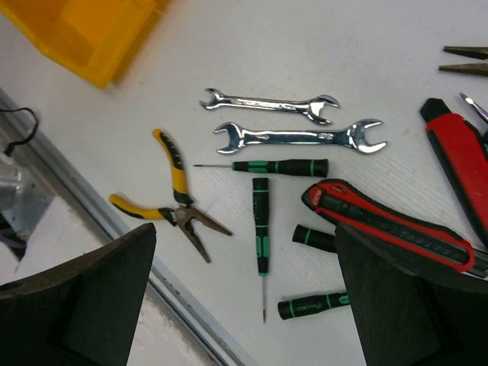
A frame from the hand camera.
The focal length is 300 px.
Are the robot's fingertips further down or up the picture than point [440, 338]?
Up

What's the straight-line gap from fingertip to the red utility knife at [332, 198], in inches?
Approx. 5.6 inches

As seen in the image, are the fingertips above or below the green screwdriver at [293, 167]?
Below

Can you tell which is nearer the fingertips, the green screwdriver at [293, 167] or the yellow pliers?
The green screwdriver

